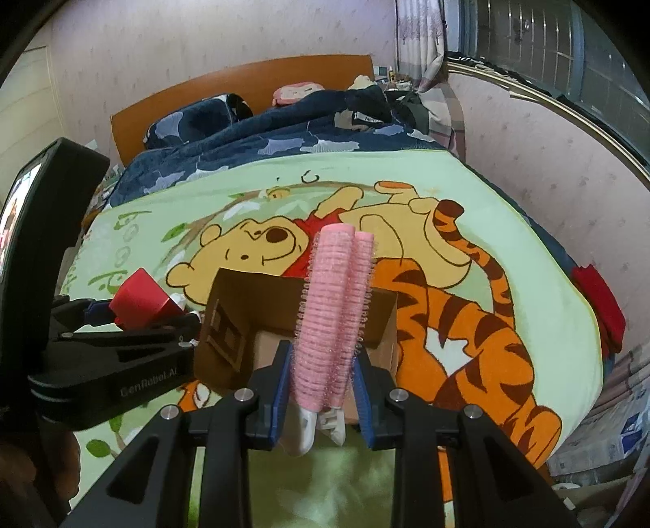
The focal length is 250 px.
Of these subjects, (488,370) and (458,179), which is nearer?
(488,370)

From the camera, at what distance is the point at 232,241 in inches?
23.31

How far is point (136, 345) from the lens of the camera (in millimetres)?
93

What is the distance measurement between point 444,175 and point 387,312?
2.396ft

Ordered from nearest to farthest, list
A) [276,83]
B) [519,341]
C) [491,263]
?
1. [519,341]
2. [491,263]
3. [276,83]

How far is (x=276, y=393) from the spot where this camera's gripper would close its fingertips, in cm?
4.9

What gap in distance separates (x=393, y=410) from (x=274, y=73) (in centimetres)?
185.1

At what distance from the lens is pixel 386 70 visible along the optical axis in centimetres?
139.8

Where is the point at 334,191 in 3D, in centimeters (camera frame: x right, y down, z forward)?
(4.0, -26.3, 70.4)

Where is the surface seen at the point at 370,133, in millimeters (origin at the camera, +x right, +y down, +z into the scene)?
(249, -734, 1074)

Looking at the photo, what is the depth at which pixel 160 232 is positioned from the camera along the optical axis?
65.9 centimetres

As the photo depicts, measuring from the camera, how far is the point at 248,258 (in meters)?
0.551

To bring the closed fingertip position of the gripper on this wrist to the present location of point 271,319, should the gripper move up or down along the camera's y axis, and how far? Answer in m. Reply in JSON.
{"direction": "down", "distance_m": 0.027}

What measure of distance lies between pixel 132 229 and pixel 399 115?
4.909 ft

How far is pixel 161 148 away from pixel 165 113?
0.923 ft

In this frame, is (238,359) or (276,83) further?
(276,83)

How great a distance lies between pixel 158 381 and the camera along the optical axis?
0.087 metres

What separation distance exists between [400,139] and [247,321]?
108.2 cm

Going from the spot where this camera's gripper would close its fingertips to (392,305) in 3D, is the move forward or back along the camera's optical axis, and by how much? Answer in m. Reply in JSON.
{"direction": "forward", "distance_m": 0.161}

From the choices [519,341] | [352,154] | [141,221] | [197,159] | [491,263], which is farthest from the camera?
[197,159]

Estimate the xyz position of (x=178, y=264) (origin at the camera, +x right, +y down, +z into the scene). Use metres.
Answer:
(-0.364, -0.040, 0.563)

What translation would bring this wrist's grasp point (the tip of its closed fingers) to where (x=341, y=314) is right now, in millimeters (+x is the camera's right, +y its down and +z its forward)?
(7, -22, -27)

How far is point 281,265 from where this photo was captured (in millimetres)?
529

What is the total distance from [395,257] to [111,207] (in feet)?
4.084

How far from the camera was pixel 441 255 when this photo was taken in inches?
20.85

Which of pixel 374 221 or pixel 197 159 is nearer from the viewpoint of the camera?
pixel 374 221

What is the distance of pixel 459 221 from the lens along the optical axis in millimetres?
608
